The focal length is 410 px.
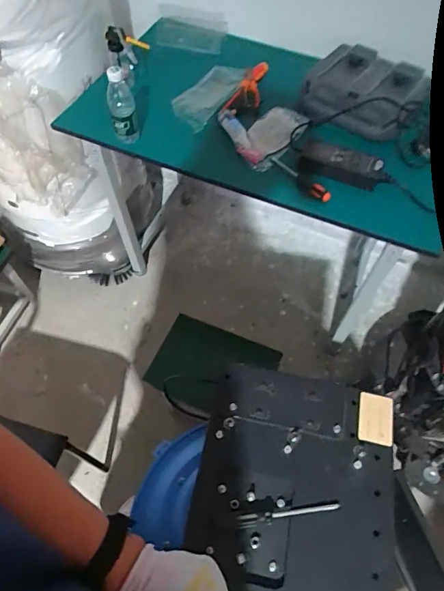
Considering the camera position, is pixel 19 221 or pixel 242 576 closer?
pixel 242 576

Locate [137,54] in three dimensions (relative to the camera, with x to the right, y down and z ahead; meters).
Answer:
(-0.227, -0.649, 1.110)

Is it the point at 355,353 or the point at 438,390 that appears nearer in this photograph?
the point at 438,390

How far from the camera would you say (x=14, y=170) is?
4.179 feet

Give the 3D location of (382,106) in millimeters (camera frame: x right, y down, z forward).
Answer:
(395, -464, 1014)

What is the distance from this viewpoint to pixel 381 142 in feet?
3.280

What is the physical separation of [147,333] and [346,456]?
1.234 m

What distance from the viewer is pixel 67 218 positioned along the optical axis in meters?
1.446

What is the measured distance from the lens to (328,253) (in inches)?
71.37

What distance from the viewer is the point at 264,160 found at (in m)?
1.013

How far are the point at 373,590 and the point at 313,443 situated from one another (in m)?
0.151

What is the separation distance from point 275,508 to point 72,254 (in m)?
1.348

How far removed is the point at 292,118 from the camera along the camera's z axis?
1056 millimetres

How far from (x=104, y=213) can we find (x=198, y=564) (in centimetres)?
128.0

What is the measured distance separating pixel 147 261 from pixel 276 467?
4.434 feet

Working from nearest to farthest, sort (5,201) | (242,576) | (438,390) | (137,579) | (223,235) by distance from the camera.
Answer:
(137,579)
(242,576)
(438,390)
(5,201)
(223,235)

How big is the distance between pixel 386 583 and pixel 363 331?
4.060 ft

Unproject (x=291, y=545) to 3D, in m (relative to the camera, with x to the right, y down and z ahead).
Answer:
(0.075, 0.271, 0.448)

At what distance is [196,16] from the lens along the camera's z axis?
4.271 ft

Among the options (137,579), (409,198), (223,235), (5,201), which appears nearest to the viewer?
(137,579)

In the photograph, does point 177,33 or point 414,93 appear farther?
point 177,33

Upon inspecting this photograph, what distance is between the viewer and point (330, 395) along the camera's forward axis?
0.526m

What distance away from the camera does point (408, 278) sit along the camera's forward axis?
1.704 meters
